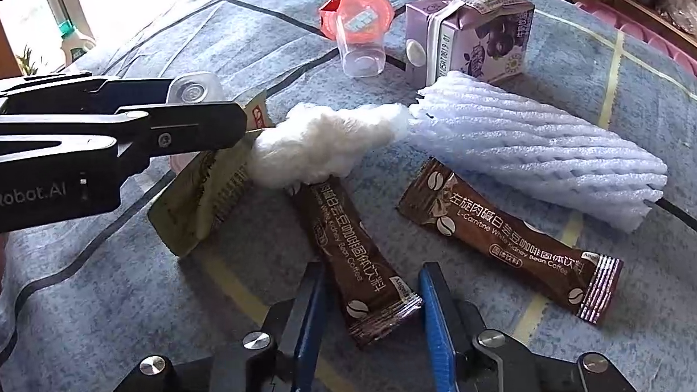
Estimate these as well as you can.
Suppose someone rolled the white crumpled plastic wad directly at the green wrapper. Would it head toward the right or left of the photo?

left

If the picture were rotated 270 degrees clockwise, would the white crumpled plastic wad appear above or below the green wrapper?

above

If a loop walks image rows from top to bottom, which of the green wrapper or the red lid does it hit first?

the red lid

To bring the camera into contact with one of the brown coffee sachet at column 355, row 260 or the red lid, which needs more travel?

the red lid

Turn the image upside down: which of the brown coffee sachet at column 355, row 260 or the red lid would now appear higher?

the brown coffee sachet

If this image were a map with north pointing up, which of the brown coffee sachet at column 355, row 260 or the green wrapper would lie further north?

the green wrapper

